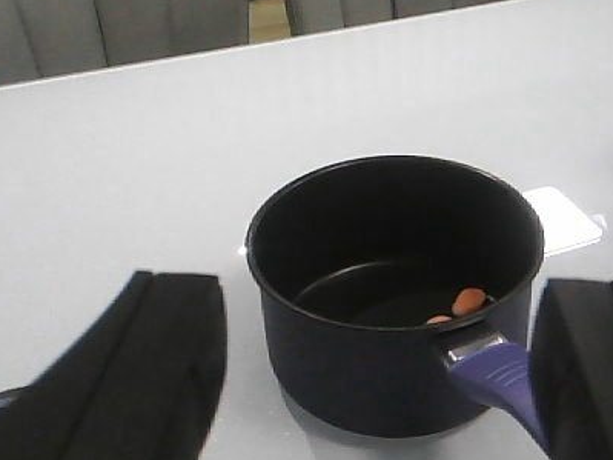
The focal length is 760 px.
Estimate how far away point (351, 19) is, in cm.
132.9
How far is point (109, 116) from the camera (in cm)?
76.7
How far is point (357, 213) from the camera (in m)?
0.503
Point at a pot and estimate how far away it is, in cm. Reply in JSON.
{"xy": [366, 248], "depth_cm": 52.1}
